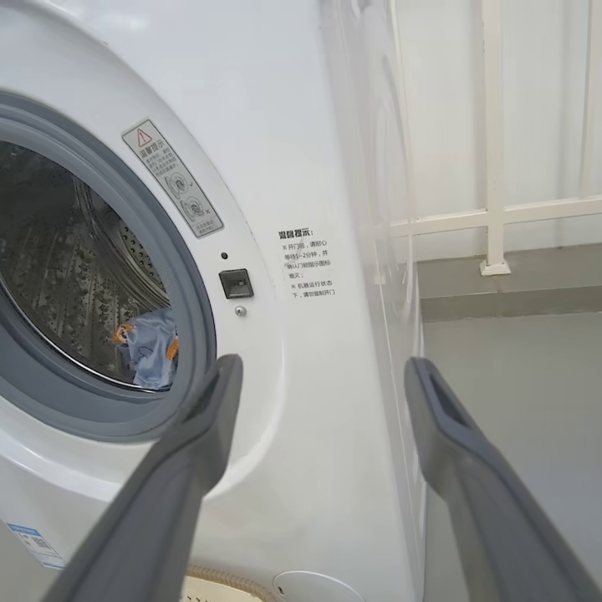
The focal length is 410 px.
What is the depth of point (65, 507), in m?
0.481
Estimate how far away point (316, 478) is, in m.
0.343
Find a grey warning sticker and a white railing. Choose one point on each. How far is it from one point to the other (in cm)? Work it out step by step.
Grey warning sticker: pixel (145, 140), depth ≈ 26.1 cm
White railing: pixel (439, 224), depth ≈ 100.0 cm
Offset across the image ≈ 42.6 cm
Depth offset = 100.0 - 26.1 = 73.9 cm
Total distance = sqrt(offset across the image^2 + depth offset^2) = sqrt(42.6^2 + 73.9^2) = 85.3 cm
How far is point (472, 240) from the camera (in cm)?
103.9
